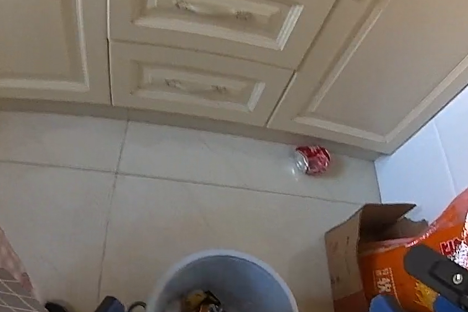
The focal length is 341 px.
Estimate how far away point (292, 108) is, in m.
0.818
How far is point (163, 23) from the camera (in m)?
0.572
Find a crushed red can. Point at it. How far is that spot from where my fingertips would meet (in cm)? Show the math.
Where the fingertips would meet: at (245, 296), depth ≈ 13.1 cm
Crushed red can: at (311, 159), depth ≈ 94.9 cm
Ahead = object depth − fingertip depth = 94.9 − 13.1 = 81.8 cm
Right of the fingertips ≈ 18.8 cm
Down from the fingertips ≈ -16.7 cm
Distance = √(ahead² + right² + down²) = √(81.8² + 18.8² + (-16.7)²) = 85.6 cm
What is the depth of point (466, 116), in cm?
68.3
